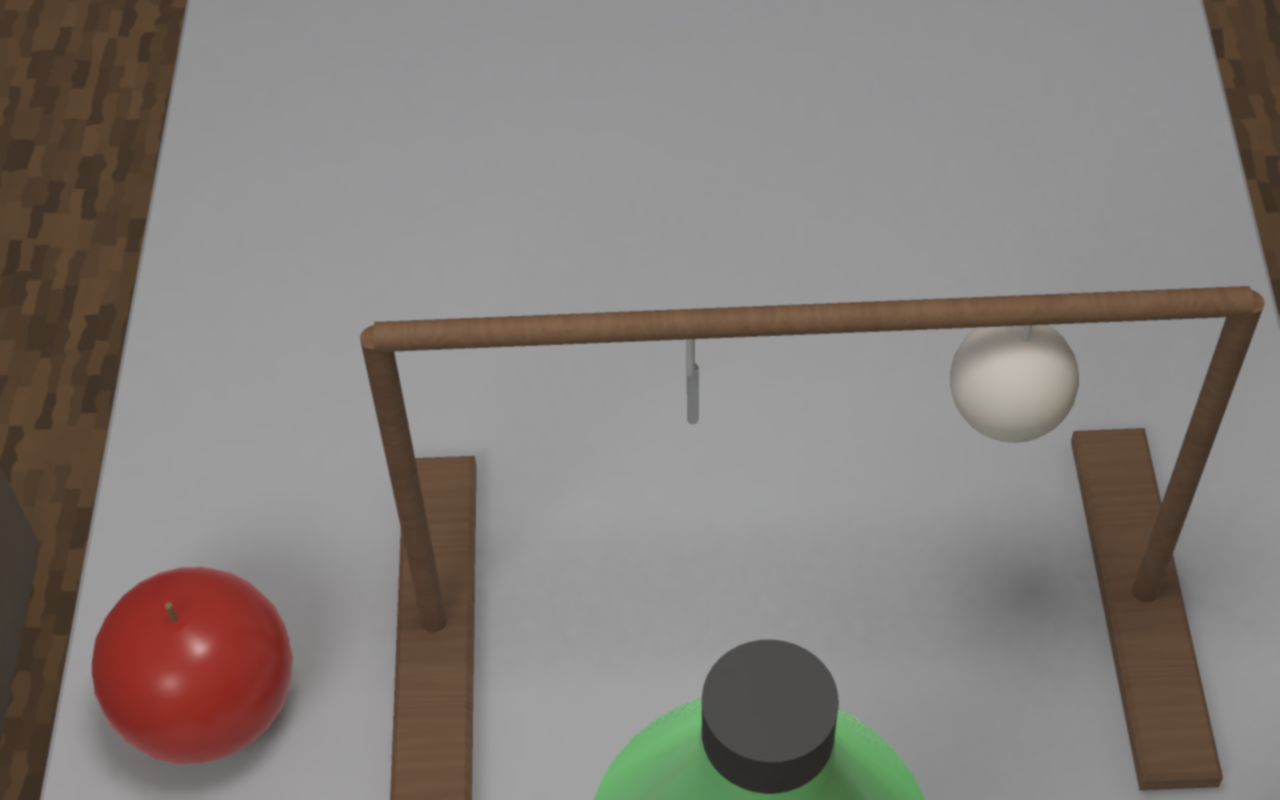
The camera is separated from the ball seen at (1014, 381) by 25.9 inches.
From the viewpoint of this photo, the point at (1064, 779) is 30.2 inches away.
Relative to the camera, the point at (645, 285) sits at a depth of 35.9 inches.
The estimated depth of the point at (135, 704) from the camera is 28.8 inches.
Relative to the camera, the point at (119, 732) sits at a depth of 29.4 inches.
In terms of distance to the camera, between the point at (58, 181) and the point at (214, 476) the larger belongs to the point at (58, 181).
